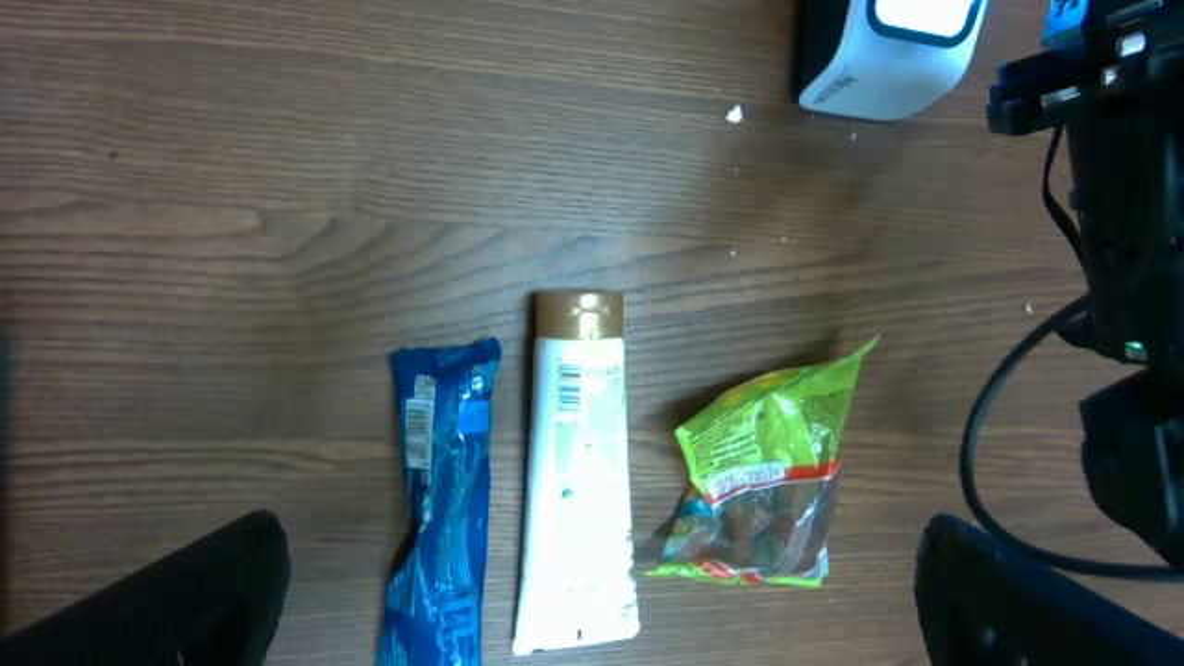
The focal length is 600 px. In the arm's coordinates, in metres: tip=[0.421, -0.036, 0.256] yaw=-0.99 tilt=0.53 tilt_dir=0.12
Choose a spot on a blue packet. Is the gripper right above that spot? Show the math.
Blue packet: pixel (446, 376)
Where the gripper would land: (483, 403)
Gap right in the image ≈ -0.018 m
Gap up in the image ≈ 0.014 m
Image right, in the arm's axes = (cos(yaw), sin(yaw)) = (cos(-0.99), sin(-0.99)) = (0.549, -0.836)
Image up, in the arm's axes = (-sin(yaw), cos(yaw)) = (0.836, 0.549)
Move = gap right × image right + gap up × image up = -0.018 × (0.549, -0.836) + 0.014 × (0.836, 0.549) = (0.002, 0.023) m
New position = tip + move = (0.421, -0.036) + (0.002, 0.023) = (0.423, -0.013) m
Distance to move = √(0.002² + 0.023²) = 0.023 m
Lined up (within 0.02 m)? 0.023 ≥ 0.02, so no
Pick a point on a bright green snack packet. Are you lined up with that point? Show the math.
Bright green snack packet: pixel (759, 443)
Where the gripper would land: (483, 403)
Gap right in the image ≈ 0.161 m
Gap up in the image ≈ -0.026 m
Image right, in the arm's axes = (cos(yaw), sin(yaw)) = (cos(-0.99), sin(-0.99)) = (0.549, -0.836)
Image up, in the arm's axes = (-sin(yaw), cos(yaw)) = (0.836, 0.549)
Move = gap right × image right + gap up × image up = 0.161 × (0.549, -0.836) + (-0.026) × (0.836, 0.549) = (0.067, -0.149) m
New position = tip + move = (0.421, -0.036) + (0.067, -0.149) = (0.488, -0.185) m
Distance to move = √(0.067² + (-0.149)²) = 0.163 m
Lined up (within 0.02 m)? 0.163 ≥ 0.02, so no
